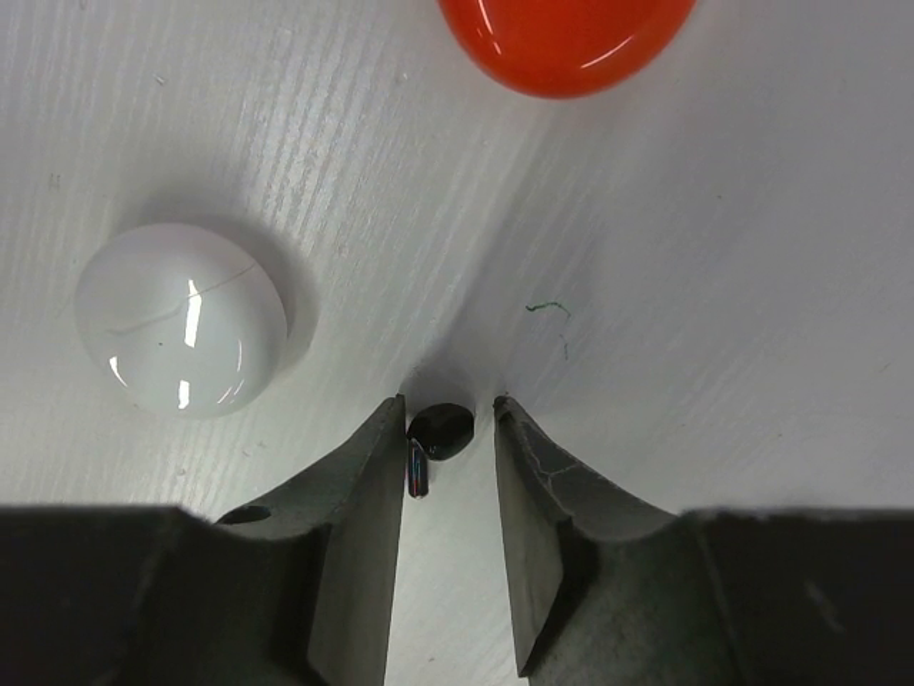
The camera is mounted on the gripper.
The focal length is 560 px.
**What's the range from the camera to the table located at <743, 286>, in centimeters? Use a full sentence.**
The table located at <743, 286> appears at a camera distance of 13.2 centimeters.

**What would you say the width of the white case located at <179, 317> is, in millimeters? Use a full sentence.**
The true width of the white case located at <179, 317> is 47 millimeters.

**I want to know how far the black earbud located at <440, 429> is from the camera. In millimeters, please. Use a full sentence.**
The distance from the camera to the black earbud located at <440, 429> is 146 millimeters.

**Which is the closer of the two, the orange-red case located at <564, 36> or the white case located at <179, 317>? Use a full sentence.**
In this photo, of the orange-red case located at <564, 36> and the white case located at <179, 317>, the one closer to the camera is the orange-red case.

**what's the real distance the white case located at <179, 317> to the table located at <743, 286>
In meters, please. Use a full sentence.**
The actual distance between the white case located at <179, 317> and the table located at <743, 286> is close to 0.131 meters.

